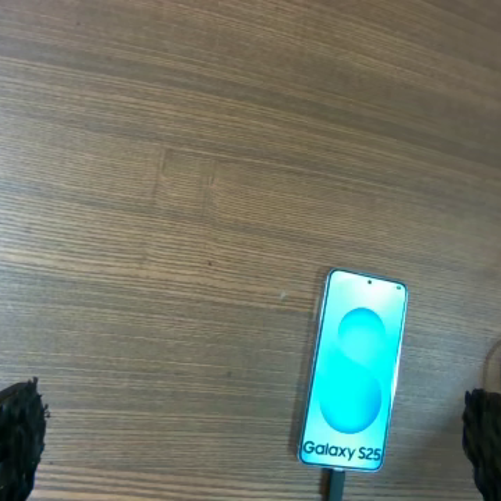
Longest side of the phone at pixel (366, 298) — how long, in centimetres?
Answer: Approx. 14.5 cm.
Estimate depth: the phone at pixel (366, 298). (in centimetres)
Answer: Approx. 35.1 cm.
